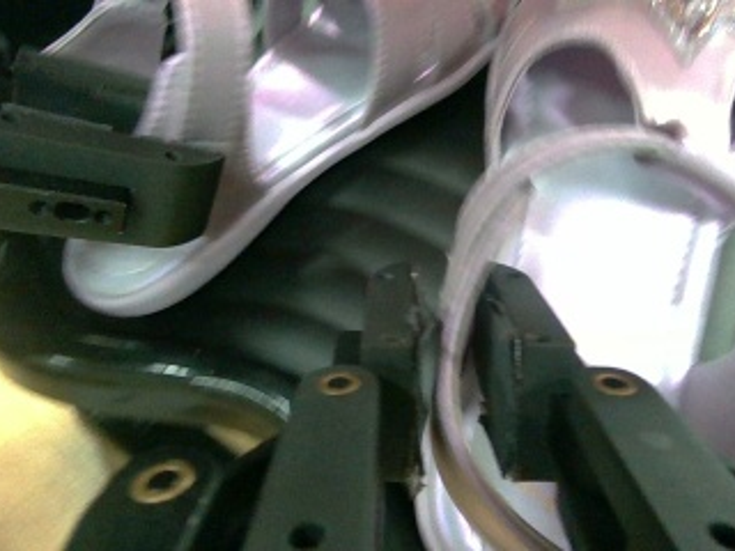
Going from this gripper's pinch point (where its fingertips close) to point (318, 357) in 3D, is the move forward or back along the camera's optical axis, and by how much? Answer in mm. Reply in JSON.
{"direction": "forward", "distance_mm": 23}

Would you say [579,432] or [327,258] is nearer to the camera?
[579,432]

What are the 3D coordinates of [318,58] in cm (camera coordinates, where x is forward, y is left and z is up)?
(17.1, 1.6, 7.4)

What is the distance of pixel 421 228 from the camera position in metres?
0.148

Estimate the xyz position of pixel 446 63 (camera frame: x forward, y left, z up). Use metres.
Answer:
(0.152, -0.025, 0.066)

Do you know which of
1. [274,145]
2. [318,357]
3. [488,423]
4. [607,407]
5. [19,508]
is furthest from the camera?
[19,508]

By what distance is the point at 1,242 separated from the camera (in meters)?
0.172

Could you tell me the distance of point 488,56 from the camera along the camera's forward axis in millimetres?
158

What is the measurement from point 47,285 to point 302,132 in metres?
0.091

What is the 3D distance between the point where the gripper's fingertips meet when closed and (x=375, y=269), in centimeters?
3.8

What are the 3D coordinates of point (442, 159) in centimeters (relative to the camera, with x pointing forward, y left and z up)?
(15.7, -2.4, 3.7)

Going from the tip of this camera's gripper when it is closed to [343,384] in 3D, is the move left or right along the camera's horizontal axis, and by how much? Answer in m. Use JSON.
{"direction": "left", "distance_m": 0.020}

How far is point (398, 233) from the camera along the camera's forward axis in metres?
0.149

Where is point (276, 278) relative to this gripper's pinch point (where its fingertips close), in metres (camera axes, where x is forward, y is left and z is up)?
(0.040, 0.044, 0.007)

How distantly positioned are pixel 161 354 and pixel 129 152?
5.9 cm

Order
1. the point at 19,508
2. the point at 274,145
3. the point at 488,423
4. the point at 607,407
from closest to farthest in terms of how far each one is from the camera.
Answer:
1. the point at 607,407
2. the point at 488,423
3. the point at 274,145
4. the point at 19,508

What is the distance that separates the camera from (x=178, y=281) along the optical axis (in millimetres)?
145

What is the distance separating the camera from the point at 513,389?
0.241ft

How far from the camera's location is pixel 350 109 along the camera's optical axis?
15.6 cm

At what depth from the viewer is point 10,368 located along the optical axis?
0.482 ft

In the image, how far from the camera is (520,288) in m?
0.089

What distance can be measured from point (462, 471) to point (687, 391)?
2.09 inches

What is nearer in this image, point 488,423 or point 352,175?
point 488,423

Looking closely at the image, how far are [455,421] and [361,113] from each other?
10.1cm

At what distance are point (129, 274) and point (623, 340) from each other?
0.133m

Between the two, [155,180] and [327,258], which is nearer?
[155,180]
